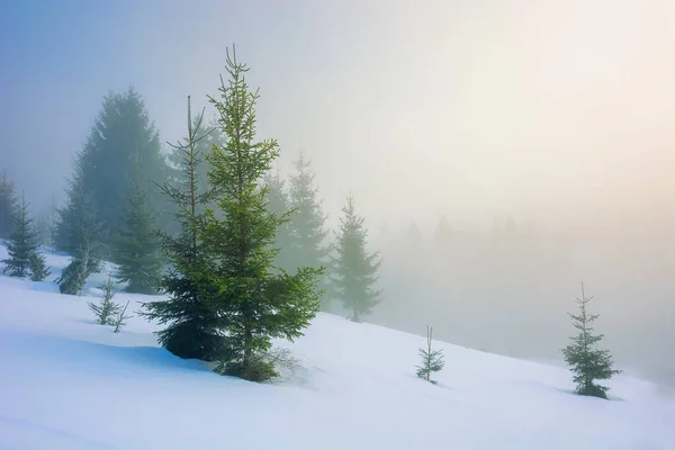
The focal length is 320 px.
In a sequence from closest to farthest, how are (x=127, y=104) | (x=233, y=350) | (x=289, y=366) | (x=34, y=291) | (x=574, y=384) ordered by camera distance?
(x=233, y=350)
(x=289, y=366)
(x=34, y=291)
(x=574, y=384)
(x=127, y=104)

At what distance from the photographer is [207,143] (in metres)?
34.8

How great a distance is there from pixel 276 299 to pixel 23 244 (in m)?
21.1

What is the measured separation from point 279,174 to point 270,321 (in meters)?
37.9

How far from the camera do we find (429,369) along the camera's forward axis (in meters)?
12.3

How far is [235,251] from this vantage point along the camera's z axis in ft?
23.1

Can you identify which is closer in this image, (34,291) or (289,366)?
(289,366)

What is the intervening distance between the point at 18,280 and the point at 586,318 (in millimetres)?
28918

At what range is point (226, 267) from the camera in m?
7.09

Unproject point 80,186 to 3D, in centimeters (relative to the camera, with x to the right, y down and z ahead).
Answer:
(-2318, -350, 2877)

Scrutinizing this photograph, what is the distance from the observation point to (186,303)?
281 inches

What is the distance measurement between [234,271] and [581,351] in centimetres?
1664

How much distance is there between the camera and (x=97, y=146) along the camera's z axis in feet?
103

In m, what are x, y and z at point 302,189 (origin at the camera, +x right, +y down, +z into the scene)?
(-4.39, -4.39, 39.50)

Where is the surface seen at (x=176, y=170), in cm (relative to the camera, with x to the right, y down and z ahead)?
(-1692, -572, 3344)

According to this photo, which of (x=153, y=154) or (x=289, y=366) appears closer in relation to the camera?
(x=289, y=366)

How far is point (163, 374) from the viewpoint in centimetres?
574

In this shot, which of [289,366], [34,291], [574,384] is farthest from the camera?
[574,384]

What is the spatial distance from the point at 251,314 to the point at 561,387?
17037 mm

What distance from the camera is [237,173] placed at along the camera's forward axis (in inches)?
289

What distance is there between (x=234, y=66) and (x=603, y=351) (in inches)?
738

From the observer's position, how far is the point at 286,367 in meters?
8.09

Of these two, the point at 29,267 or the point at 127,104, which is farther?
the point at 127,104
